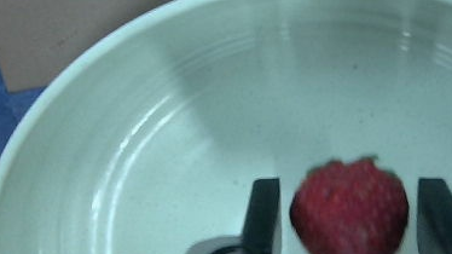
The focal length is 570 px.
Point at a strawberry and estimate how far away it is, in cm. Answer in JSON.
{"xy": [349, 215], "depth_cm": 14.3}
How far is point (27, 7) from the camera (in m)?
0.161
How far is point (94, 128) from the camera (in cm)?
15.7
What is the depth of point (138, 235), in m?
0.176
